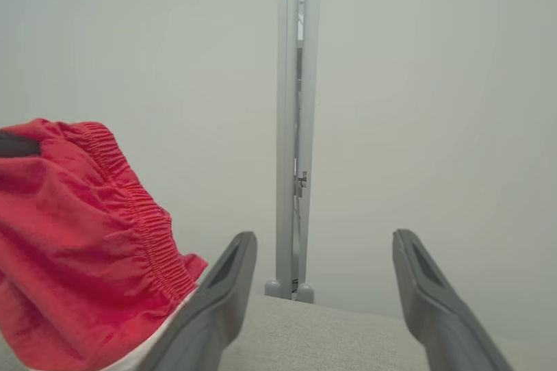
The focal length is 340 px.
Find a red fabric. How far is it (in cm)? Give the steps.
Pixel: (91, 275)
Opposite edges: (1, 158), (137, 344)
Apparent span = √((137 − 1)² + (344 − 158)²) = 230 px
True span ≈ 12.3 cm
Depth = focal length × true span / apparent span = 340 × 12.3 / 230 = 18.2 cm
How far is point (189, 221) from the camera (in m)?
0.790
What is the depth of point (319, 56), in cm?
65.5
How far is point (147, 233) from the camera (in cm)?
20.4
